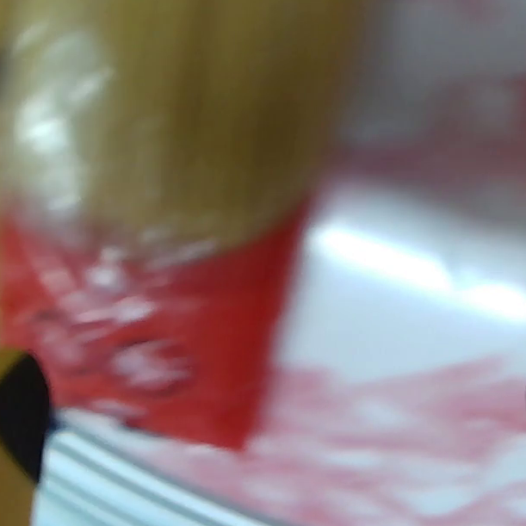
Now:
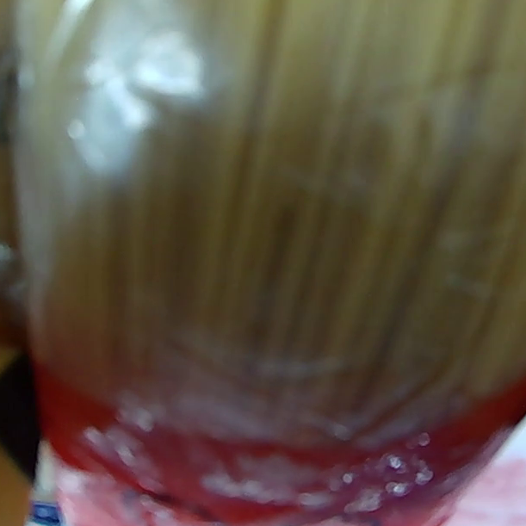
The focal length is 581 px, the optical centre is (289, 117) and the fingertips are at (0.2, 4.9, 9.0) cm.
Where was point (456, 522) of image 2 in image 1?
[283, 435]
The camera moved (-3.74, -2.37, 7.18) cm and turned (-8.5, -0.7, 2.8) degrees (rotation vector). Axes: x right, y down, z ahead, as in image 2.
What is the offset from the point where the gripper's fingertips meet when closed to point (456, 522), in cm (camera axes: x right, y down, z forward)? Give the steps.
In image 1: (283, 435)
Lens distortion: too large to triangulate
Depth by eye ≈ 11.3 cm
Right of the camera ≈ 4.3 cm
Down from the camera ≈ 10.3 cm
From the fingertips = (right, down, depth) − fingertips = (4.3, 10.3, 11.3) − (0.2, 4.9, 9.0) = (4.1, 5.4, 2.3) cm
If I closed now, would that point be between the fingertips? no
